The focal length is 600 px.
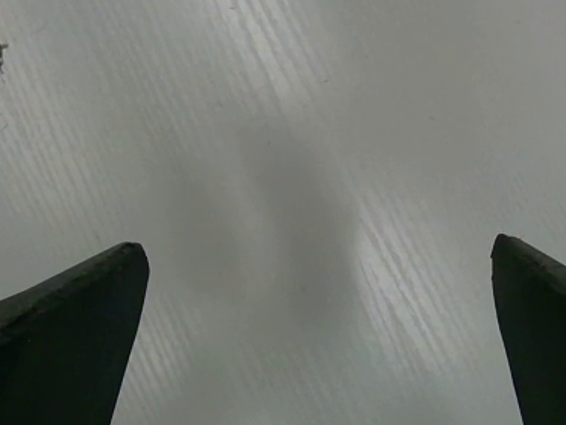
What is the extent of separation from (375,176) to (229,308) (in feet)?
0.275

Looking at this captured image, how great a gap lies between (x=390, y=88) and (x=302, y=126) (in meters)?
0.042

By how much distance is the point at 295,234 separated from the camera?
0.850ft

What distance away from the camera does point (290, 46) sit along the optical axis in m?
0.257

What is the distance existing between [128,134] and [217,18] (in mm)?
62

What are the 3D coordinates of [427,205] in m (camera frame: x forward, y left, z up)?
(0.261, -0.064, 0.003)

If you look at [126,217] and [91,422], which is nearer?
[91,422]

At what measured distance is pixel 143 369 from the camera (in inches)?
10.17

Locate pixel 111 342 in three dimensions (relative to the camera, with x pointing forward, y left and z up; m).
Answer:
(0.131, 0.036, -0.027)

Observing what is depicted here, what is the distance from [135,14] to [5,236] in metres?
0.106

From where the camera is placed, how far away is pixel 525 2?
0.260 metres

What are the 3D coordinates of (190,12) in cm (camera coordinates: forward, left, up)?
(25.6, 3.9, 8.5)

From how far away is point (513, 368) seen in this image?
131 mm

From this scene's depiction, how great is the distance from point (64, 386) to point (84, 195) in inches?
6.16

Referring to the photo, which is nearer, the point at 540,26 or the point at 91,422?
the point at 91,422

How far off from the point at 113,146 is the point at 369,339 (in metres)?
0.136

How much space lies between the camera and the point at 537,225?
0.262 meters

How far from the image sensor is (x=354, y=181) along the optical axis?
25.9 cm

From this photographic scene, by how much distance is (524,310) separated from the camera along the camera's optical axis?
0.396 feet

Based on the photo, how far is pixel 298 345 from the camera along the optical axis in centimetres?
26.0

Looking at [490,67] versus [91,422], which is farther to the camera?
[490,67]
